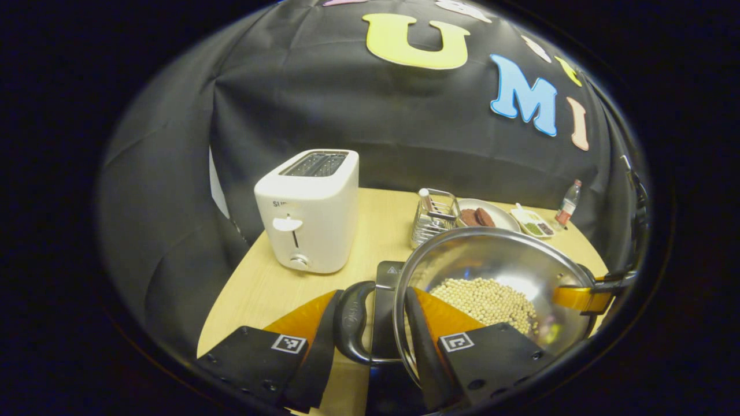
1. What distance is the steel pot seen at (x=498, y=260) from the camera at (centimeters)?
Somewhere near 20.4 cm.
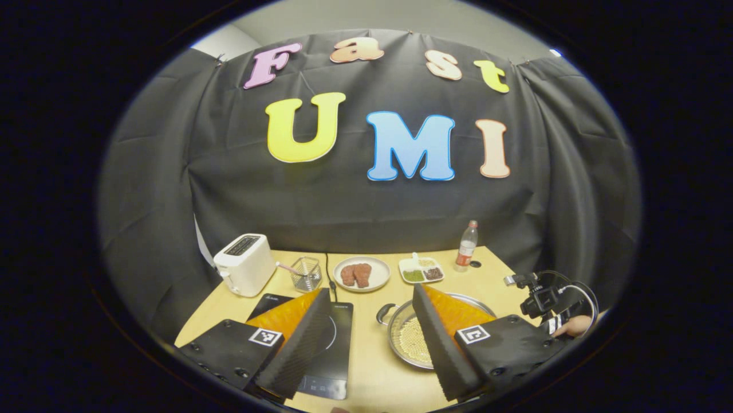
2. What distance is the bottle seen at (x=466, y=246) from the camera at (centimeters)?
Somewhere near 61.2 cm.
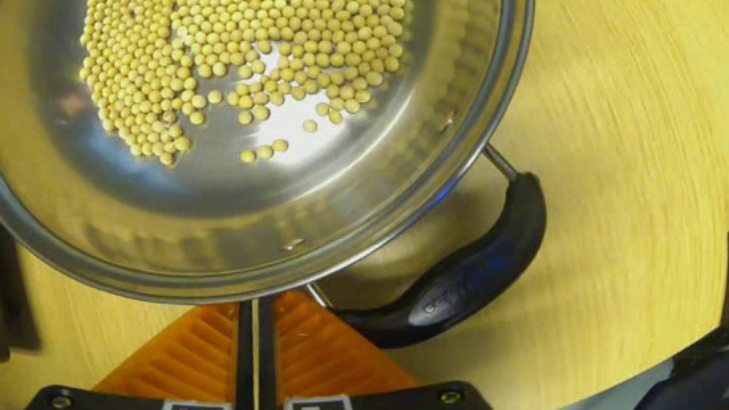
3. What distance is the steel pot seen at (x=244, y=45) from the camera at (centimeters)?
Somewhere near 17.0 cm.
